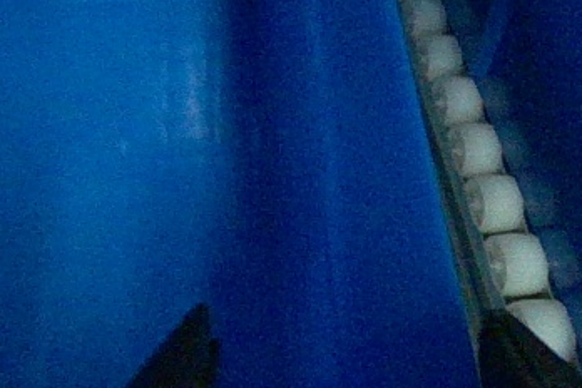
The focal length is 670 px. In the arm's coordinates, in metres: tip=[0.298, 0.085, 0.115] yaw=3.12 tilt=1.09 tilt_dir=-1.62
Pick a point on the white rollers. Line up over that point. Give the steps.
White rollers: pixel (480, 178)
Going straight down, the gripper lands at: (350, 323)
Gap right in the picture ~ 0.096 m
Gap up in the picture ~ 0.147 m
Picture right, in the arm's axes = (cos(yaw), sin(yaw)) = (cos(3.12), sin(3.12)) = (-1.000, 0.022)
Picture up, in the arm's axes = (-sin(yaw), cos(yaw)) = (-0.022, -1.000)
Move = gap right * picture right + gap up * picture up = 0.096 * (-1.000, 0.022) + 0.147 * (-0.022, -1.000) = (-0.099, -0.145) m
Goal = tip + move = (0.298, 0.085) + (-0.099, -0.145) = (0.199, -0.060) m
Length of the move = sqrt((-0.099)**2 + (-0.145)**2) = 0.176 m
Lined up before the move (within 0.02 m)? 0.176 >= 0.02, so no
